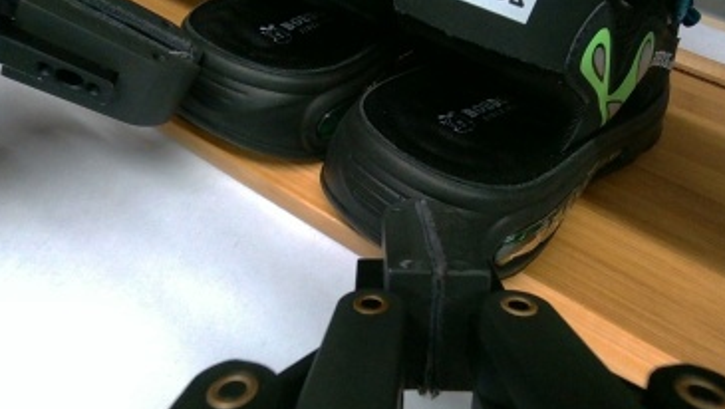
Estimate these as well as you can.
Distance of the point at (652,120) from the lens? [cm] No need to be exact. 16cm
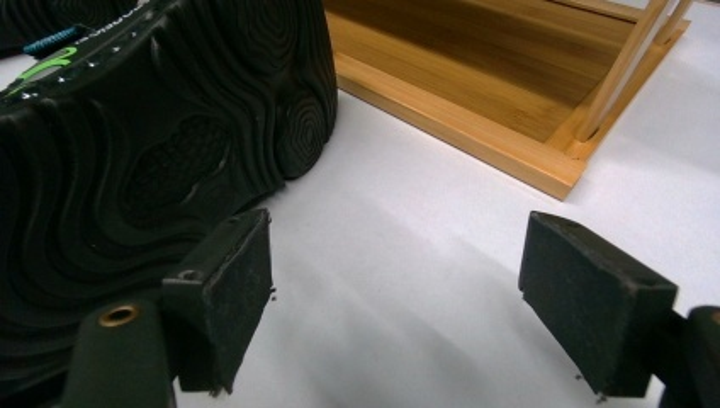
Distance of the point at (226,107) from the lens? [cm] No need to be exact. 12cm
